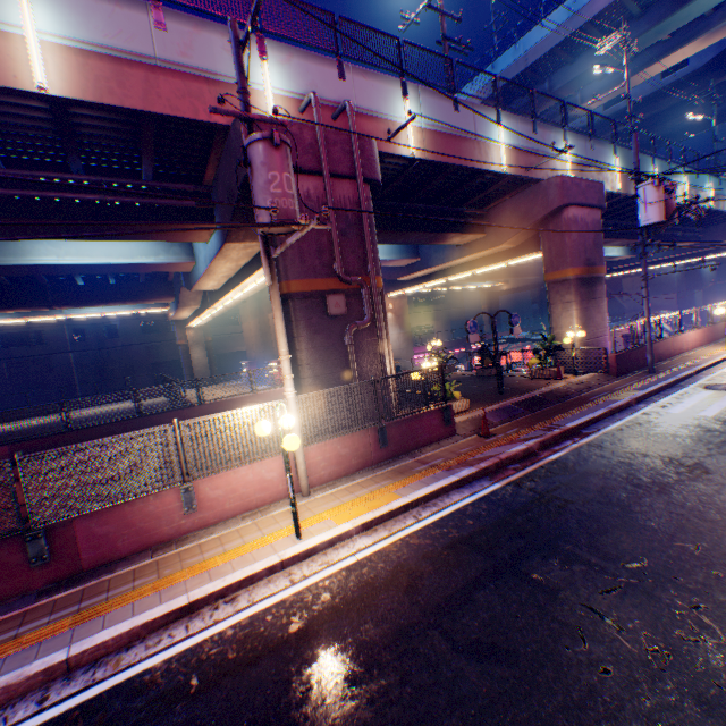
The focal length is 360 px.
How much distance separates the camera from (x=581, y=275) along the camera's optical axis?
1727 centimetres

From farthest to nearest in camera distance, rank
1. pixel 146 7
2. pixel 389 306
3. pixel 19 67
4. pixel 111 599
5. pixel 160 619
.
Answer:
1. pixel 389 306
2. pixel 146 7
3. pixel 19 67
4. pixel 111 599
5. pixel 160 619

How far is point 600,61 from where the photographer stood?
99.4 feet

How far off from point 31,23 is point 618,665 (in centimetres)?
1423

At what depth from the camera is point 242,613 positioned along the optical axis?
5.11m

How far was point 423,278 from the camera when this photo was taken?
26594 mm

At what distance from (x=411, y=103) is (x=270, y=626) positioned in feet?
49.8

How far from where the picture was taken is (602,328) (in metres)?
18.4

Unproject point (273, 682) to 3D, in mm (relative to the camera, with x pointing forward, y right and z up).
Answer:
(3996, -980, -3515)

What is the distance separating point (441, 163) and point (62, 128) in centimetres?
1146

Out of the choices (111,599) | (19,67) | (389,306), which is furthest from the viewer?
(389,306)

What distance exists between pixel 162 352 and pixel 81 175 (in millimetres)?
38986

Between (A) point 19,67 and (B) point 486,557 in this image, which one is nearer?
(B) point 486,557

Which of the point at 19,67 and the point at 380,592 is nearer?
the point at 380,592

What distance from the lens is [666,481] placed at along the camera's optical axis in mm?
7074

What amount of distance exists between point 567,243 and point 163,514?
61.3 feet

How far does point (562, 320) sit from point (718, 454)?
427 inches

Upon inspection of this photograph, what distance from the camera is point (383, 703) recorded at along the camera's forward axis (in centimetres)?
361

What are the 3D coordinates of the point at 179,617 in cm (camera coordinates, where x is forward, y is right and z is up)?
(512, -258, -359)

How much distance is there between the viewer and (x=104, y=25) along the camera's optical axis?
816cm

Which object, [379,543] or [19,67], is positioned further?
[19,67]

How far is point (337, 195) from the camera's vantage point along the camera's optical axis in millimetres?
10430

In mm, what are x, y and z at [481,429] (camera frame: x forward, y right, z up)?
(10641, 3475, -1945)
